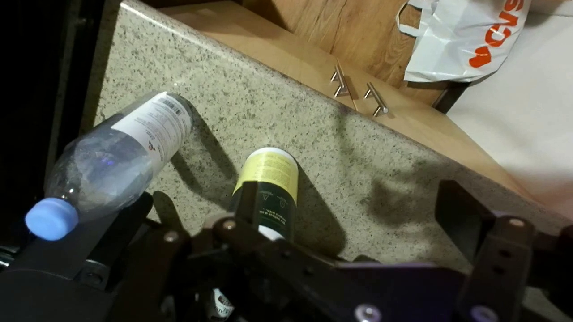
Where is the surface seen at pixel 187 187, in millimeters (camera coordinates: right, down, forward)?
(-166, 42, 539)

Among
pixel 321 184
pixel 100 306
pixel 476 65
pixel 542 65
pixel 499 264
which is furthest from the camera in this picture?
pixel 476 65

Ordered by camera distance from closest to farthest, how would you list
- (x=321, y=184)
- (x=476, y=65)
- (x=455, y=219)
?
(x=455, y=219)
(x=321, y=184)
(x=476, y=65)

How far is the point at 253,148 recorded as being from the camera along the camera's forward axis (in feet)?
1.630

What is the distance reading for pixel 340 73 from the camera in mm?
881

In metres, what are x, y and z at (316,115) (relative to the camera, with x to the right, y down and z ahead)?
(0.040, -0.066, 0.468)

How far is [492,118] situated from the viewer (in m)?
1.031

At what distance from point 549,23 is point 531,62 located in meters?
0.125

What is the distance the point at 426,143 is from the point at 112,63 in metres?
0.586

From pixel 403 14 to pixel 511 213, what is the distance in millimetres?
933

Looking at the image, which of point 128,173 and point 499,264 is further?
point 128,173

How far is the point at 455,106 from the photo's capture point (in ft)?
4.056

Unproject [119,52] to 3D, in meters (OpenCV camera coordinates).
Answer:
(-0.227, -0.148, 0.441)

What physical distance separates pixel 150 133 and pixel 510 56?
116.9 centimetres

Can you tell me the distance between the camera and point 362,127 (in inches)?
18.69

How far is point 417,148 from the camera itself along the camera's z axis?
0.490 meters

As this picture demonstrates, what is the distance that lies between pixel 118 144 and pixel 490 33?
1.121m

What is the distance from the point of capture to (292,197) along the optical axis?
0.413 meters

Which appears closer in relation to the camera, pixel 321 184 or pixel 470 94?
pixel 321 184

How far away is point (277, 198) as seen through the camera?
0.379m

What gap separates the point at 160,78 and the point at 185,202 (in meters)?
0.209

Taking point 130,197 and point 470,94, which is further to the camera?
point 470,94

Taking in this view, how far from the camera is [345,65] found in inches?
43.80
